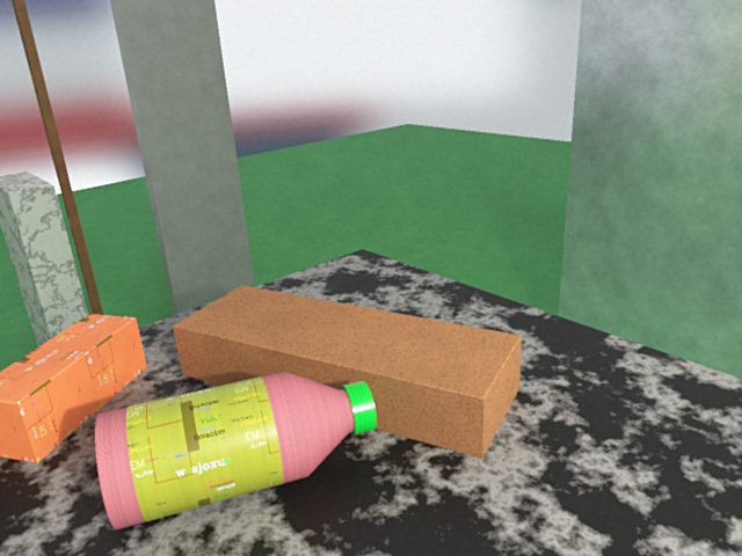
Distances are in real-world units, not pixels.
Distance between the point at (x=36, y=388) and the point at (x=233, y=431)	151 millimetres
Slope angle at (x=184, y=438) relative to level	43°
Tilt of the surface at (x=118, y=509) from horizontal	86°
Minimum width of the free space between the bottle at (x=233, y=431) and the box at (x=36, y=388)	63 millimetres
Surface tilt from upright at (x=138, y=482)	18°
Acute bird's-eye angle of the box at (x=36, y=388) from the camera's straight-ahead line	17°
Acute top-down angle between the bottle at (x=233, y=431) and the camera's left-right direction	20°
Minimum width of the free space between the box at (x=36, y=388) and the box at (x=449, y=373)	35 millimetres
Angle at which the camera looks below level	23°
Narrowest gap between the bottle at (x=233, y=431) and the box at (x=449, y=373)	6 millimetres
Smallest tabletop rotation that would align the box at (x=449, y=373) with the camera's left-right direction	28°
